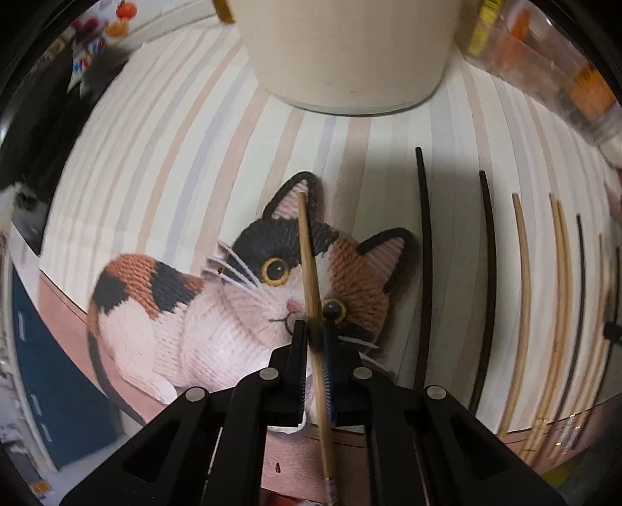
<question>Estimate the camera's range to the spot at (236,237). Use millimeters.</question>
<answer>The camera is 142 mm from the spot at (236,237).</answer>
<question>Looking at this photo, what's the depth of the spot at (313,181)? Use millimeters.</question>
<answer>The camera is 140 mm from the spot at (313,181).</answer>
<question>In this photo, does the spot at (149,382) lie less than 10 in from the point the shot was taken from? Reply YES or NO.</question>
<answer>YES</answer>
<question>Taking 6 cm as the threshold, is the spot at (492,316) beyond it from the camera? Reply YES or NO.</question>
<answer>YES</answer>
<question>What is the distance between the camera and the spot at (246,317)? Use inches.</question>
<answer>Estimated at 5.3 in.</answer>
